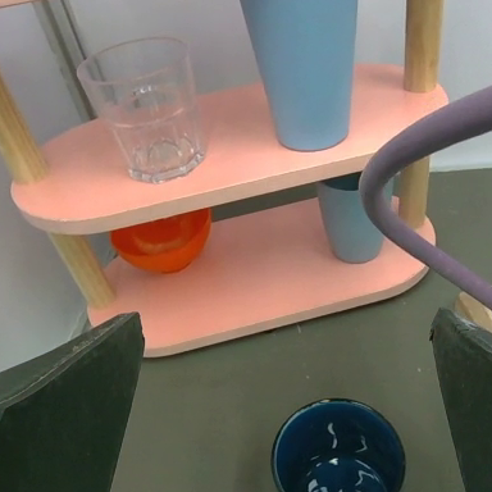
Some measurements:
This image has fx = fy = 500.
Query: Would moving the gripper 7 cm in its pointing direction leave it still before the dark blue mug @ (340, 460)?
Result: No.
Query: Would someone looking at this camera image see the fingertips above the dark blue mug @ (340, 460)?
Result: Yes.
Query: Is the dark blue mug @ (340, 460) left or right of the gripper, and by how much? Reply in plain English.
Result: From here, 4.4 cm right.
